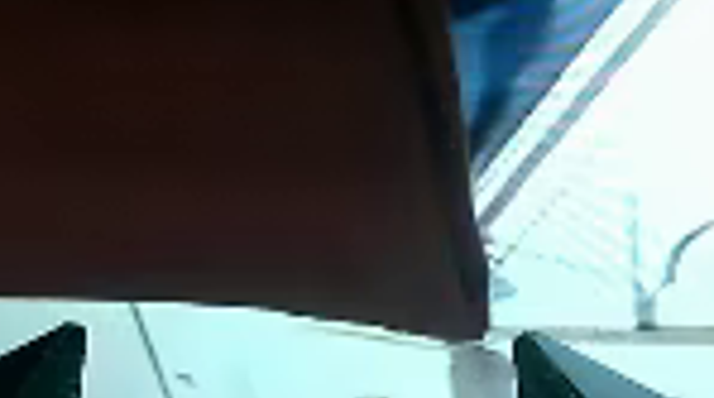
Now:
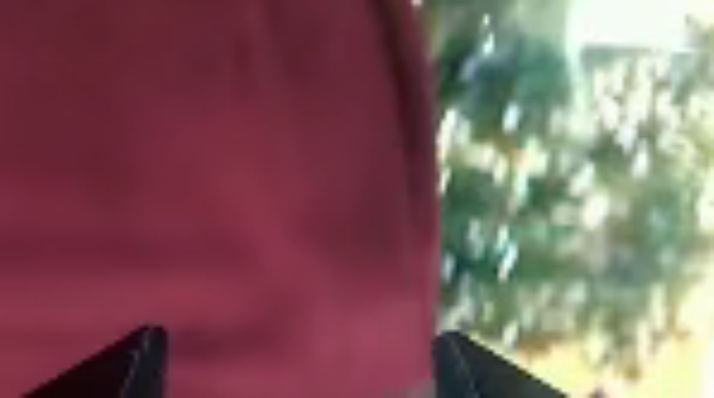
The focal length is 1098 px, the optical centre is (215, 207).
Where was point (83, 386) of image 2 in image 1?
on the gripper
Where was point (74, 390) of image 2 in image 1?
on the gripper
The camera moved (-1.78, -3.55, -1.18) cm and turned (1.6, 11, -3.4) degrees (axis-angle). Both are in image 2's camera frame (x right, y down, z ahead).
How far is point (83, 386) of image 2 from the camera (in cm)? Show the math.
In image 1: it moves with the camera, so can't triangulate
Depth by eye ≈ 14.1 cm
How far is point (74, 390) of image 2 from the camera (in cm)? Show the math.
In image 1: it moves with the camera, so can't triangulate
Depth by eye ≈ 14.1 cm
